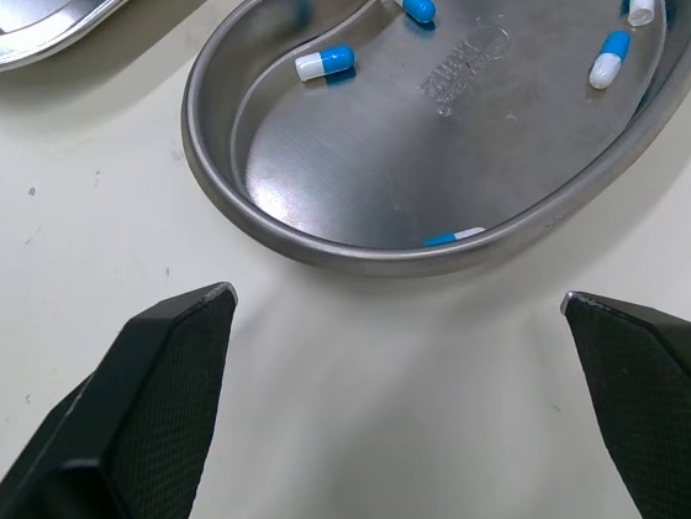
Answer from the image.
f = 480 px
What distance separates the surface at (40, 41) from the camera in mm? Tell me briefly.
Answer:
Its depth is about 159 mm.
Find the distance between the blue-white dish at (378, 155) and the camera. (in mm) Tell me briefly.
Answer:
It's about 149 mm away.
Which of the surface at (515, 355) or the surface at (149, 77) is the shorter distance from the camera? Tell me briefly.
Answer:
The surface at (515, 355) sits closer.
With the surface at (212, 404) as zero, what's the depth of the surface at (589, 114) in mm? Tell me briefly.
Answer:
By about 55 mm.
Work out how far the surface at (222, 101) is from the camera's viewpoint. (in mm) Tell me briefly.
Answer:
I'd say 148 mm.
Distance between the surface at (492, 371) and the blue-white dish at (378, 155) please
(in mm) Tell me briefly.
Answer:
About 72 mm.
